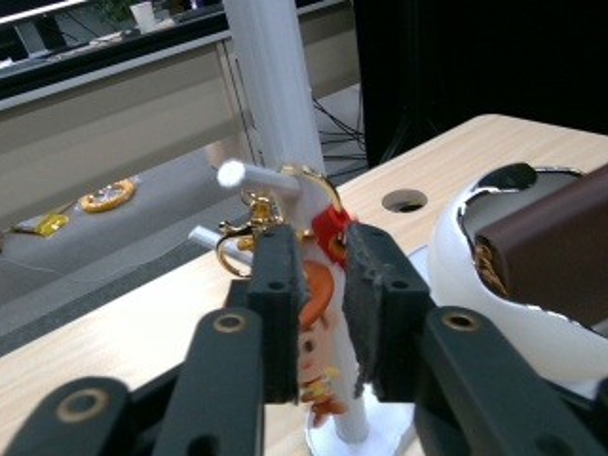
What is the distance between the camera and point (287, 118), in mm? The camera is 129 mm from point (287, 118).
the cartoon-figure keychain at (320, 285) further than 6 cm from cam yes
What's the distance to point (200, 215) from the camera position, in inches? 74.8 in.
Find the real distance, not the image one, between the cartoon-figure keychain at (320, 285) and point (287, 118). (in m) The distance is about 0.058 m.
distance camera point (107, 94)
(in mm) About 1310 mm from the camera.
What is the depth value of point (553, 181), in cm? It's 24.7 cm away.
